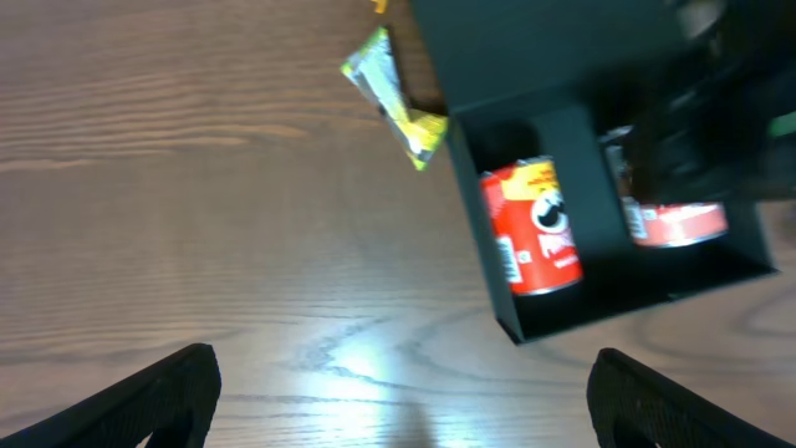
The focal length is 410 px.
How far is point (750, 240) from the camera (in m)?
0.305
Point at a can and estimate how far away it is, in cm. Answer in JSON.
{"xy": [529, 217], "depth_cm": 30.9}
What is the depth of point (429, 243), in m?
0.382
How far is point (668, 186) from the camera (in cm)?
18.8
